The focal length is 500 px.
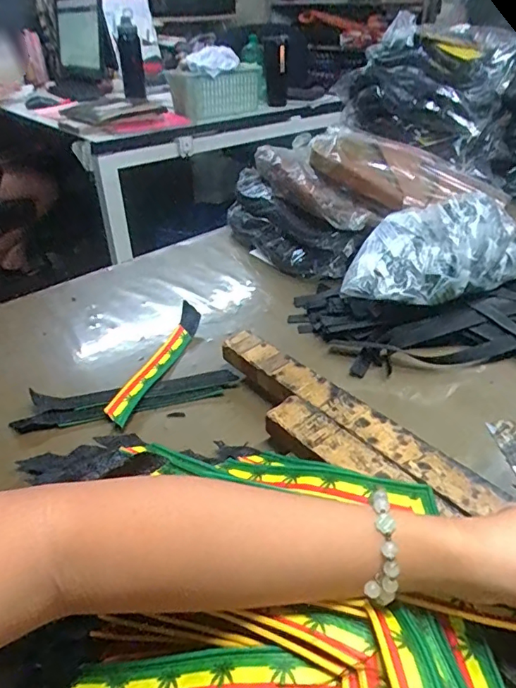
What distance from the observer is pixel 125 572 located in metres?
0.24

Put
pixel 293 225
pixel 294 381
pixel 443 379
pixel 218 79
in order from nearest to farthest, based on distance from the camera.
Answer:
pixel 294 381, pixel 443 379, pixel 293 225, pixel 218 79

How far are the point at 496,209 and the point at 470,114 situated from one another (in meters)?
0.27

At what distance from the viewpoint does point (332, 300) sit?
0.63m

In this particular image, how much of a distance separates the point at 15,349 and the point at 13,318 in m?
0.06

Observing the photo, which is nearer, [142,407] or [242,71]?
[142,407]

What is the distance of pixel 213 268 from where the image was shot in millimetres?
773

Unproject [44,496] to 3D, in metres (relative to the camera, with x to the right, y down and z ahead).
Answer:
(-0.108, 0.077, 0.254)

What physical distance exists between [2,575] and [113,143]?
57.06 inches

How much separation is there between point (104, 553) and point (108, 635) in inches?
4.38

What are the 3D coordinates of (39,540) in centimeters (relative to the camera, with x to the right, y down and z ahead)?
(-10.0, 9.0, 23.0)

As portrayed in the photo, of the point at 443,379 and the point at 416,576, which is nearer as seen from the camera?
the point at 416,576

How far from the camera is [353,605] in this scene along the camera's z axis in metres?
0.27

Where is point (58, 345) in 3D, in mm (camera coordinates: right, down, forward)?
(-254, 2, 640)

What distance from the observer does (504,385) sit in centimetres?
53.5

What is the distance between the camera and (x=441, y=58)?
2.610 ft

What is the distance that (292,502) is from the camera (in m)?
0.28

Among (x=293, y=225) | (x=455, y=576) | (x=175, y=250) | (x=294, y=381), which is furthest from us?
(x=175, y=250)

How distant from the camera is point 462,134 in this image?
0.78 meters

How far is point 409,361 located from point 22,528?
44.1 cm

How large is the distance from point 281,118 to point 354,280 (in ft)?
4.74

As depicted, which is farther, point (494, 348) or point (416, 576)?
point (494, 348)

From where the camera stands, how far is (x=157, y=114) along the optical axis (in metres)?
1.54
